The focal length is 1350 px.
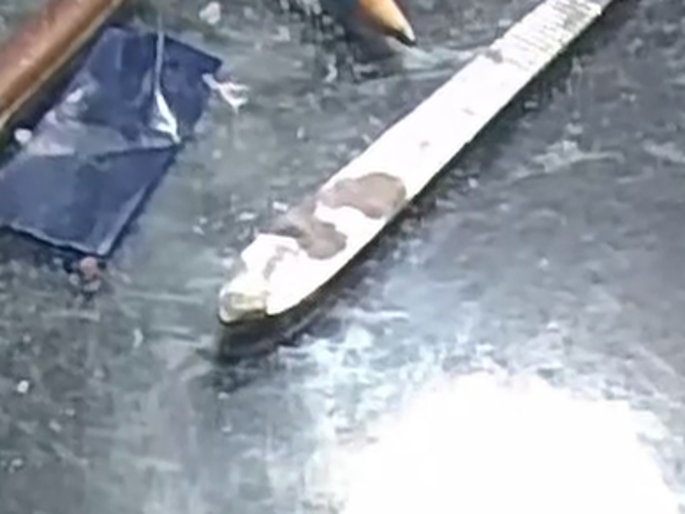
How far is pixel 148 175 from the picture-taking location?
20.3 centimetres

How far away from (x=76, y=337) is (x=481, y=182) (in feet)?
0.207

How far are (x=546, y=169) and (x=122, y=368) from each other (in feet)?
0.234

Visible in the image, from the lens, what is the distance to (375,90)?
220 mm

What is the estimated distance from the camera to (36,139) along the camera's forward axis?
8.16 inches

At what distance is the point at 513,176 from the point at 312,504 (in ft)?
0.213

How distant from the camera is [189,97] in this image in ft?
0.709

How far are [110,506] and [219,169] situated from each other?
62 mm

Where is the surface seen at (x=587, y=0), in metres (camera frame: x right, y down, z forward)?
(0.042, -0.044, 0.232)

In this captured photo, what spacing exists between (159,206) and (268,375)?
0.038m

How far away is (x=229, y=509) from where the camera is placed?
16.0 cm

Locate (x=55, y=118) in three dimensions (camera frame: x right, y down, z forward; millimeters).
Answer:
(-44, -21, 209)

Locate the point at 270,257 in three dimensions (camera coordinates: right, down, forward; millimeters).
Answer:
(-10, 0, 185)

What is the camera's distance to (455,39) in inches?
9.12

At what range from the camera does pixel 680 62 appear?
22.5cm

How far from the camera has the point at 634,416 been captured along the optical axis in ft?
0.555

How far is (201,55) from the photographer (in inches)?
8.83
